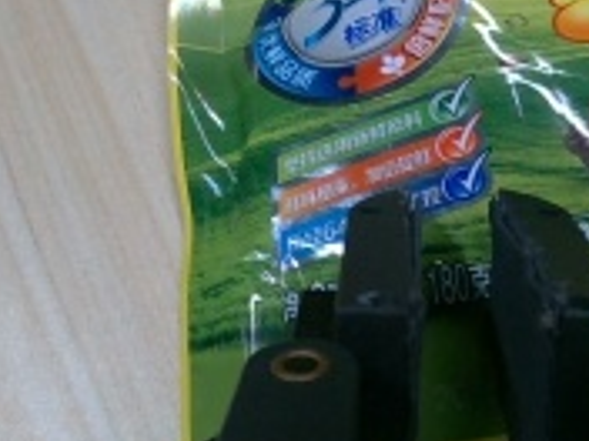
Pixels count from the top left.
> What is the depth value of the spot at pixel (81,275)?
around 5.3 in
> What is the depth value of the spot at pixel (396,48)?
around 4.5 in
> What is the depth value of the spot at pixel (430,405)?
around 3.7 in
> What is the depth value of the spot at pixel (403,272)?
around 3.0 in
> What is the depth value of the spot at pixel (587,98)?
around 3.7 in
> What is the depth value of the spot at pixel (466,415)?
around 3.6 in
